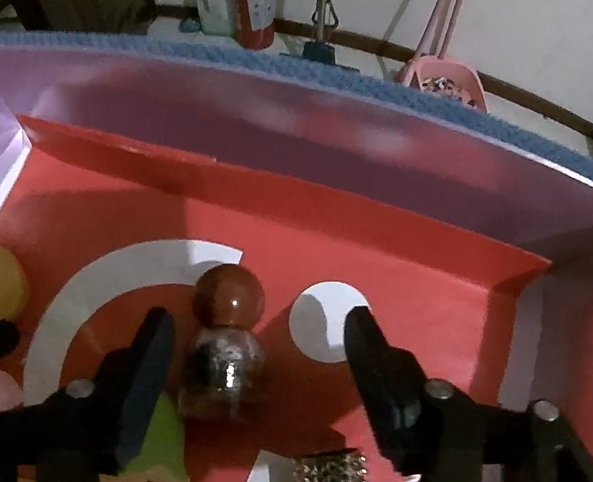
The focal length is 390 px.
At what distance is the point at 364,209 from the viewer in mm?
140

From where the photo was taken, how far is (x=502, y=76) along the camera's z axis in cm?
109.2

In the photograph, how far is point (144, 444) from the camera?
10.4 centimetres

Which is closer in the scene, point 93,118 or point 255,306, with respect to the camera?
point 255,306

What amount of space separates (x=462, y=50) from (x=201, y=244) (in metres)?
1.25

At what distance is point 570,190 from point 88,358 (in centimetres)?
19.3

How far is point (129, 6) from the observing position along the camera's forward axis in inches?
39.48

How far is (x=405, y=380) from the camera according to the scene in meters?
0.09

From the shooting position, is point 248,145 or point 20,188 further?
point 20,188

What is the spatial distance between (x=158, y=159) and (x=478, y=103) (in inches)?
47.85

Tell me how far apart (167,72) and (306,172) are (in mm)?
62

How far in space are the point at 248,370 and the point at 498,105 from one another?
4.432ft

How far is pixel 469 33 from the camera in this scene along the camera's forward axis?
1.00 meters

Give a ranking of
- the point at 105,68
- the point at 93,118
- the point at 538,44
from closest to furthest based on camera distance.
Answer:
the point at 105,68 < the point at 93,118 < the point at 538,44

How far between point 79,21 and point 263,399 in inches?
34.06

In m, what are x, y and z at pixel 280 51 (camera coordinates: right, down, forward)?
(-0.043, -0.643, 1.200)

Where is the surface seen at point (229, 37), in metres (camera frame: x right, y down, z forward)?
(-0.224, -0.719, 1.210)

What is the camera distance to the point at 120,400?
7.1 cm

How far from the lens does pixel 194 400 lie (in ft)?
0.39

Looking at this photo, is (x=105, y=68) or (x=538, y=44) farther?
(x=538, y=44)

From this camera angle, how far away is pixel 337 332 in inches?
5.76

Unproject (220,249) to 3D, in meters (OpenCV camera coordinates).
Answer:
(-0.032, 0.004, 0.159)

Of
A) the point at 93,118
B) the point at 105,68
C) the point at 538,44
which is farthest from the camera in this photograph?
the point at 538,44
